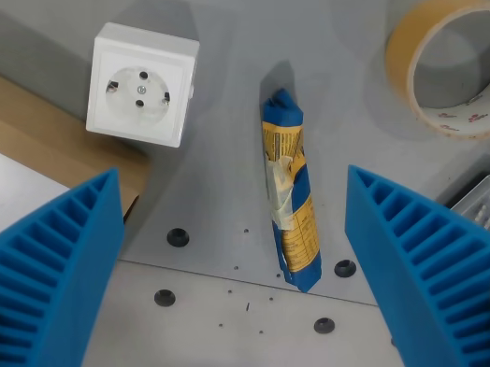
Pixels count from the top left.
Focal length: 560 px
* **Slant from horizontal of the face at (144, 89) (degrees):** 7°
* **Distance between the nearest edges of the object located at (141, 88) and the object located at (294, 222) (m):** 0.052 m
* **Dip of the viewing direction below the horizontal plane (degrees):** 64°
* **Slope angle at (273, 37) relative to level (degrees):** 0°
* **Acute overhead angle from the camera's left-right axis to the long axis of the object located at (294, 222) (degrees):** 80°
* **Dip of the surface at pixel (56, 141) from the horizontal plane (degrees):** 86°
